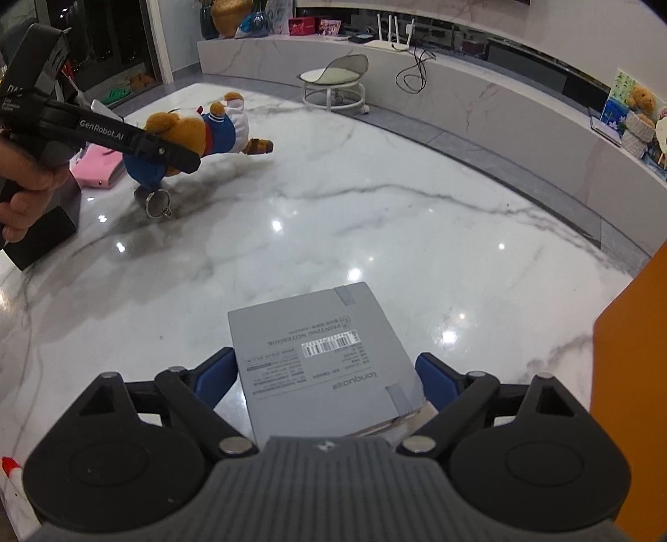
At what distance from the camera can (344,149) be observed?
1.098 feet

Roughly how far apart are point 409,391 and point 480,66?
153.4 cm

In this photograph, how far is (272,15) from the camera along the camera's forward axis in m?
1.454

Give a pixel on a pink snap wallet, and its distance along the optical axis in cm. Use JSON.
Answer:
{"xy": [98, 169], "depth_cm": 31.1}

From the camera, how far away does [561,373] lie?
170mm

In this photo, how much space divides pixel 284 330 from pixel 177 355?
0.325ft

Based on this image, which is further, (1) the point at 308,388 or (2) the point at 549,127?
(2) the point at 549,127

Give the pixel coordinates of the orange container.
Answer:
(634,375)

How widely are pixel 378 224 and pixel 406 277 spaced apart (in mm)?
57

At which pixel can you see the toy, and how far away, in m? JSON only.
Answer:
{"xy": [196, 134], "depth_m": 0.222}

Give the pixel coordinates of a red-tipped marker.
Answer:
[13, 488]

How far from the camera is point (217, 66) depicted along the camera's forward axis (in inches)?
73.55

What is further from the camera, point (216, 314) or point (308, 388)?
point (216, 314)

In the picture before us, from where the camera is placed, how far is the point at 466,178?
0.301 meters

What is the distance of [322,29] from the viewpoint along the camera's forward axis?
1426 millimetres

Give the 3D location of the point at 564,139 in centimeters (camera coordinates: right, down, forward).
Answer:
(90.3, -54.1, 85.4)

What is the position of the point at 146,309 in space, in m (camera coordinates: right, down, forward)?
(-0.138, 0.022, 0.207)

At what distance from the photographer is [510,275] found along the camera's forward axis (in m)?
0.223

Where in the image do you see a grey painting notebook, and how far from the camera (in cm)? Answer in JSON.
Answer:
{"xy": [321, 359], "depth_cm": 12.7}

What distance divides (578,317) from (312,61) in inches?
68.24

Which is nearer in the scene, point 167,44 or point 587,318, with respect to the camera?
point 587,318

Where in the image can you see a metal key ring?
(157,204)

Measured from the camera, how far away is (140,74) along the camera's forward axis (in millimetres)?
2030
